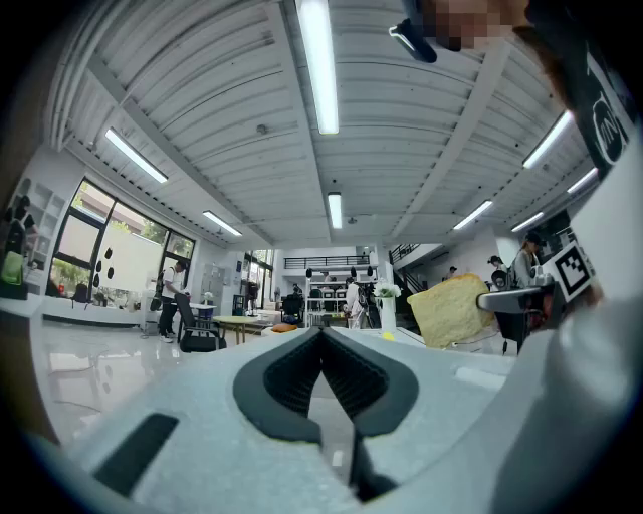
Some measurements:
Need depth of point (x=447, y=251) from the camera. -> About 14 ft
Need depth of point (x=408, y=185) from the camera. -> About 8 ft
Need depth of point (x=442, y=139) from the camera. -> About 5 ft
Need depth of point (x=305, y=324) from the camera. -> About 12 ft
Need depth of point (x=378, y=144) from the camera. -> About 6 ft
Need depth of point (x=421, y=173) from the camera. -> About 7 ft
Camera-to-point (x=382, y=292) range? -> About 3 ft
Point (x=442, y=139) to point (x=305, y=324), how far? -> About 15 ft
